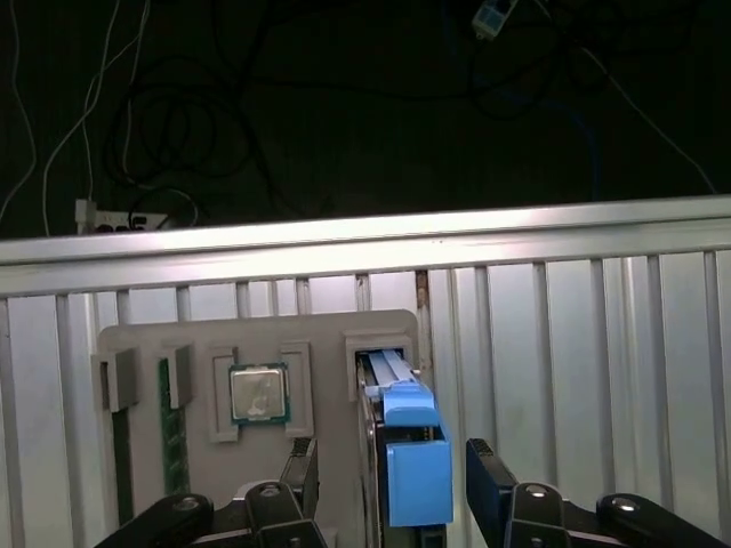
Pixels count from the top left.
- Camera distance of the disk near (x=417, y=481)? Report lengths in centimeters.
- Around 14.2 cm
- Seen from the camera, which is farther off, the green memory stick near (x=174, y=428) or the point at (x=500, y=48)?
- The point at (x=500, y=48)
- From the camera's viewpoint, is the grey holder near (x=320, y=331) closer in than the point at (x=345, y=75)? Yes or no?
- Yes
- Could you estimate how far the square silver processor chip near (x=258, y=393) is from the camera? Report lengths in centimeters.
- Around 27.9 cm
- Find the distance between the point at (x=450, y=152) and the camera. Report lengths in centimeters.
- Around 112.4 cm
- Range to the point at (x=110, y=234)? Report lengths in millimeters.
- Around 296 mm
